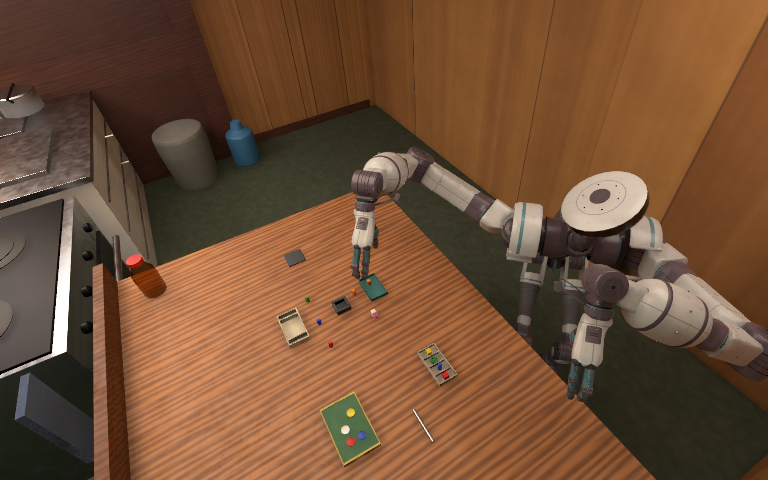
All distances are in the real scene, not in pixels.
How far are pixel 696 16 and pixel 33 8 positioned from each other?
403.0cm

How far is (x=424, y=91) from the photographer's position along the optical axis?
377.5 centimetres

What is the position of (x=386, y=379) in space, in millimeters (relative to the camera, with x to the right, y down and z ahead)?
(8, 471, 1384)

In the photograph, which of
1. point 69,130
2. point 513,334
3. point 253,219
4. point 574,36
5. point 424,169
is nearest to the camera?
point 513,334

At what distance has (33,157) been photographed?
2516 mm

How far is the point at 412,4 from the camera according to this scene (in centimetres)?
341.7

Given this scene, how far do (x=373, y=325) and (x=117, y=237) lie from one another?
1824 millimetres

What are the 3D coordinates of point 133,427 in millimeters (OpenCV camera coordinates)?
(-813, 609, 1331)

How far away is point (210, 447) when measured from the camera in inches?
49.86

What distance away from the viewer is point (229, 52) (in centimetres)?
379.3

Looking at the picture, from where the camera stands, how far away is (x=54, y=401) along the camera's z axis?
1.55 meters

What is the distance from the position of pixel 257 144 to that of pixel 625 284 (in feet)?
13.42

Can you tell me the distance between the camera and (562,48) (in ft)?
7.54

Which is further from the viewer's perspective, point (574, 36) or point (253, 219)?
point (253, 219)

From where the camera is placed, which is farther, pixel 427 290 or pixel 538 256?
pixel 538 256

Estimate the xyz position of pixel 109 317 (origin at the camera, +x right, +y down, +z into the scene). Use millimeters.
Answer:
(-1047, 296, 1563)

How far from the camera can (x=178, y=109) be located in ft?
12.29

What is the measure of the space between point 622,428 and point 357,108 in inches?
155.71

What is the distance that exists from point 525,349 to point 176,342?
4.223ft

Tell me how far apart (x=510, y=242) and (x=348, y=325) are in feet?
2.20

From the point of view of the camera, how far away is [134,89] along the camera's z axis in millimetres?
3490

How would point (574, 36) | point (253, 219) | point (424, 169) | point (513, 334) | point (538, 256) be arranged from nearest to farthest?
point (513, 334), point (424, 169), point (538, 256), point (574, 36), point (253, 219)

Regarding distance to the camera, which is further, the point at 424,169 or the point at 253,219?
the point at 253,219
